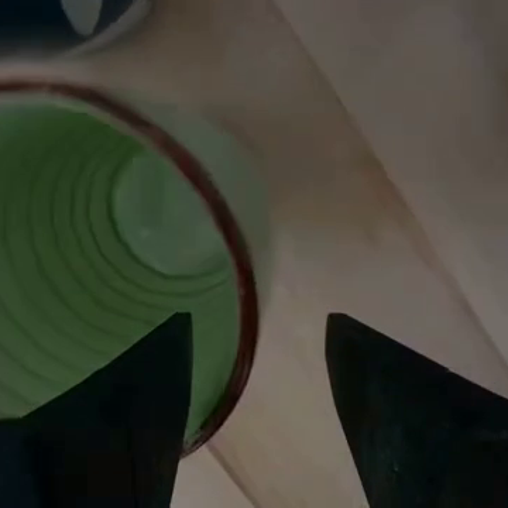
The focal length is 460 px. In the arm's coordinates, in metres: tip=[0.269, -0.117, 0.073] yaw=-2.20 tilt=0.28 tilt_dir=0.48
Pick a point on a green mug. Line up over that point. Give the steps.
Green mug: pixel (54, 268)
Going straight down, the gripper lands at: (268, 337)
Gap right in the picture ≈ -0.075 m
Gap up in the picture ≈ 0.006 m
Picture right, in the arm's axes = (cos(yaw), sin(yaw)) = (cos(-2.20), sin(-2.20)) = (-0.589, -0.808)
Picture up, in the arm's axes = (-sin(yaw), cos(yaw)) = (0.808, -0.589)
Move = gap right × picture right + gap up × picture up = -0.075 × (-0.589, -0.808) + 0.006 × (0.808, -0.589) = (0.049, 0.057) m
Target = tip + move = (0.269, -0.117) + (0.049, 0.057) = (0.318, -0.060) m
Distance to move = √(0.049² + 0.057²) = 0.075 m
Lined up before moving (within 0.02 m)? 0.075 ≥ 0.02, so no
